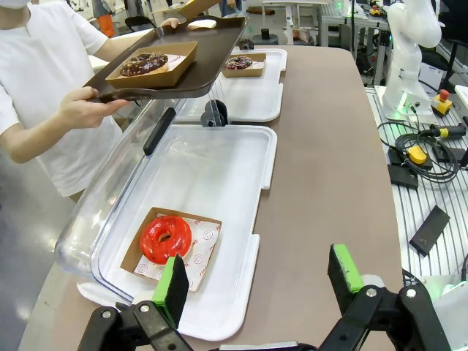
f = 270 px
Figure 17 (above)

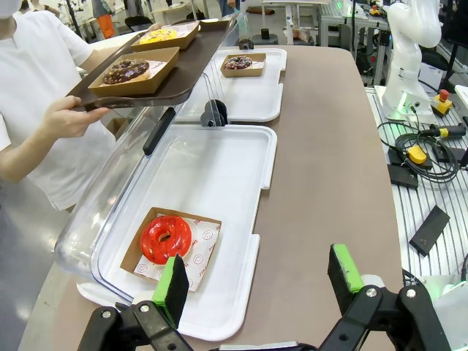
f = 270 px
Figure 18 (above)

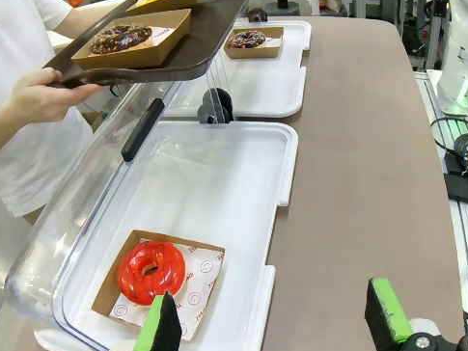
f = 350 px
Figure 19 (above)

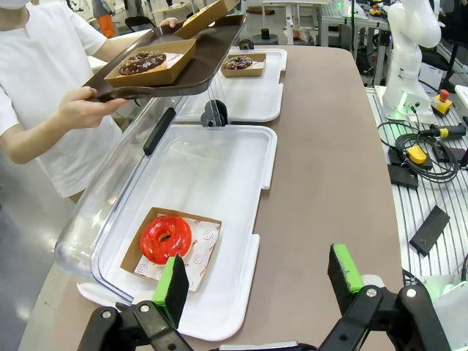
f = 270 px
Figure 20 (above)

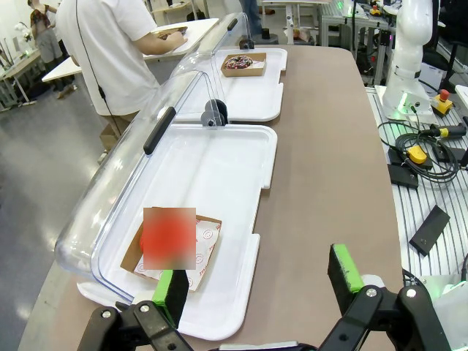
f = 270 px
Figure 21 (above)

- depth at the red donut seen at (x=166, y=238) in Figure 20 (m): 0.434
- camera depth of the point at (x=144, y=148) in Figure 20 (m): 0.326
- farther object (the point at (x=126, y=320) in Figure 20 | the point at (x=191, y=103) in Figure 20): point at (x=191, y=103) in Figure 20
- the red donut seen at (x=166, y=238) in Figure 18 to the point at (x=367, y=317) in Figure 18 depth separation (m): 0.356
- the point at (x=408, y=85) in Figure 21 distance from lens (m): 0.755
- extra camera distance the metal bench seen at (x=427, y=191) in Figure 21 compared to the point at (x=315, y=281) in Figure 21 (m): 0.233
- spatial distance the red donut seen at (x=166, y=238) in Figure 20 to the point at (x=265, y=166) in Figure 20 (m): 0.236
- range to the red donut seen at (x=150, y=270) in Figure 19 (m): 0.430
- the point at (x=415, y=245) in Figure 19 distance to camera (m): 0.432
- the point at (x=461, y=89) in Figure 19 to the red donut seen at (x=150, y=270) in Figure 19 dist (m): 0.895
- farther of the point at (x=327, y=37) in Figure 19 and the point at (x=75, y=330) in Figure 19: point at (x=327, y=37) in Figure 19
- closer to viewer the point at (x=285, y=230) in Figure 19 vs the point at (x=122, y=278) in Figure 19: point at (x=122, y=278) in Figure 19
